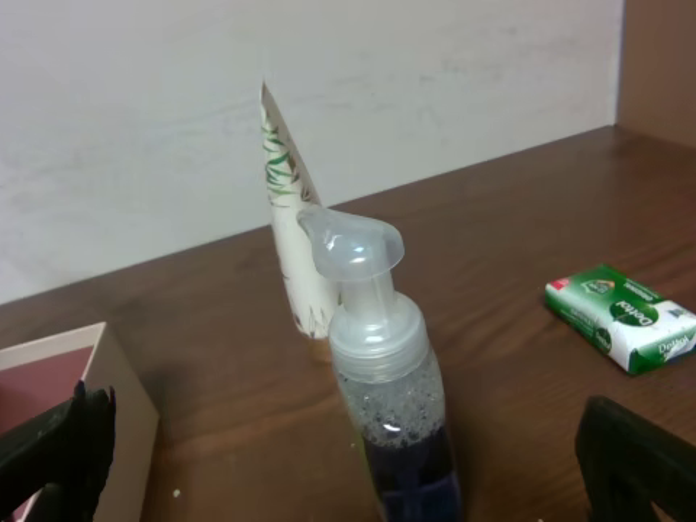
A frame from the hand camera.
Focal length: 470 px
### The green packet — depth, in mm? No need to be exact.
299 mm.

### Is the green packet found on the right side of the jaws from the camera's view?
Yep.

